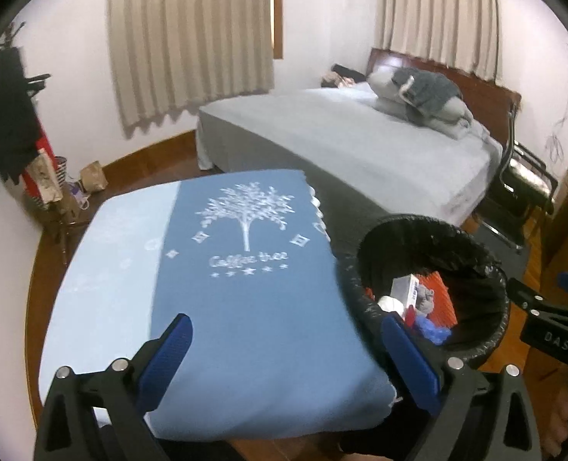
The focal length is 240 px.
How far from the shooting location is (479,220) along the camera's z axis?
1.25m

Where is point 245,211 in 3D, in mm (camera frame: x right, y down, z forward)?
(-81, -41, 492)

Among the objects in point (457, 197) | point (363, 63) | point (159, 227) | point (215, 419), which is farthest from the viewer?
point (363, 63)

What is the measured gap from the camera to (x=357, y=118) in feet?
4.10

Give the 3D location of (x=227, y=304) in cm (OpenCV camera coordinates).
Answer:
(-8.5, 10.9, 33.1)

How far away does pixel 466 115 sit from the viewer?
3.844ft

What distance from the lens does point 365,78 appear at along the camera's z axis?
2.31 m

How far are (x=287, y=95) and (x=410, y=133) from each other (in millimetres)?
1068

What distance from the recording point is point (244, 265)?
386 mm

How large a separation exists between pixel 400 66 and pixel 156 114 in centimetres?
254.4

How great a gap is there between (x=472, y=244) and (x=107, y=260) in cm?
77.4

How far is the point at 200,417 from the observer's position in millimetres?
207

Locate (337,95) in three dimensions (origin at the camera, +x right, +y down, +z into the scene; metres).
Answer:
(0.471, -1.225, 1.829)

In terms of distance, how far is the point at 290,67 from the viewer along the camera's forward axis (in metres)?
2.27

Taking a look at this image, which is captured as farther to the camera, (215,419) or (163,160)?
(163,160)

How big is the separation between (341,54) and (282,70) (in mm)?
997

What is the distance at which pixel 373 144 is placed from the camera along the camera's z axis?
90.9 centimetres

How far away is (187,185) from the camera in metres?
0.58

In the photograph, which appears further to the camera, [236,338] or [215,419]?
[236,338]

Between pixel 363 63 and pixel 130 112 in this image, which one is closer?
pixel 130 112

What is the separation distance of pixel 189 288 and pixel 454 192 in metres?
0.89

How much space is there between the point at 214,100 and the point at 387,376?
2401 millimetres

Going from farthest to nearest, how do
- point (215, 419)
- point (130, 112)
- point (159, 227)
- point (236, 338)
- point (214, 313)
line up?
point (130, 112)
point (159, 227)
point (214, 313)
point (236, 338)
point (215, 419)
